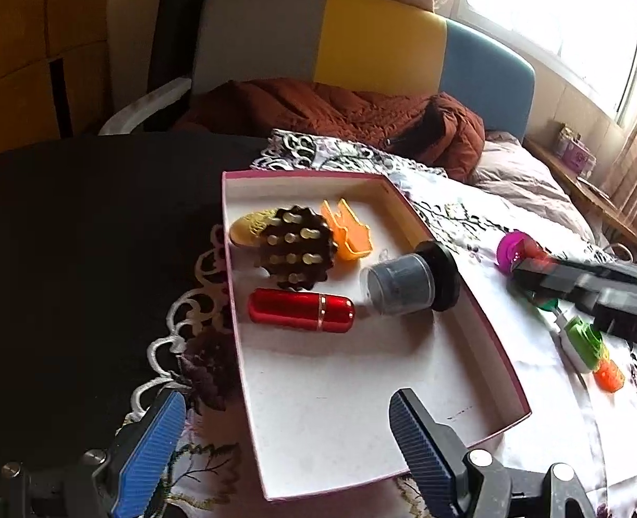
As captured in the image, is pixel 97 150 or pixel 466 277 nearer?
pixel 466 277

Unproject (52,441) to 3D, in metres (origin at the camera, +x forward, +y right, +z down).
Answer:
(0.126, -0.170, 0.111)

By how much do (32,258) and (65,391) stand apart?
0.565ft

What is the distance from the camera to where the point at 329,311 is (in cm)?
21.5

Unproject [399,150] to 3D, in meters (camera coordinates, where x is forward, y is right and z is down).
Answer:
(0.683, 0.184, -0.247)

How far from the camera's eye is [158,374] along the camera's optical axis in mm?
183

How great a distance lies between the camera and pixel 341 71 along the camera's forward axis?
853 millimetres

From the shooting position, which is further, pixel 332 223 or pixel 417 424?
pixel 332 223

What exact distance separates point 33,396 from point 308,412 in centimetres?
19.9

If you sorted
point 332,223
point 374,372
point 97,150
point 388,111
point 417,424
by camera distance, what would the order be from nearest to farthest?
1. point 417,424
2. point 374,372
3. point 332,223
4. point 97,150
5. point 388,111

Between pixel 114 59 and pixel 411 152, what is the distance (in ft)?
4.216

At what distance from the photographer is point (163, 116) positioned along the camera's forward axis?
850 millimetres

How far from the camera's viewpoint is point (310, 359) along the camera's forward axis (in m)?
0.211

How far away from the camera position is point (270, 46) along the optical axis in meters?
0.813

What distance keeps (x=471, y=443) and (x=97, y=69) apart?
5.062 feet

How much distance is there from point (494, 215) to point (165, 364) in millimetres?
491

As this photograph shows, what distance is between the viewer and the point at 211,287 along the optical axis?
0.248 metres

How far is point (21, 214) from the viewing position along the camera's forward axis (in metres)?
0.279

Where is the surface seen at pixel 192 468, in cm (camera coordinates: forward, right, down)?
(14.2, -7.0, 11.6)

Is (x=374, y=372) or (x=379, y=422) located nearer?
(x=379, y=422)

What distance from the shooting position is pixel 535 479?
0.190 ft

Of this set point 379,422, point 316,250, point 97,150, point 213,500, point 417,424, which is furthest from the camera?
point 97,150

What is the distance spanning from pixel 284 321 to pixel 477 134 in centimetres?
76.9
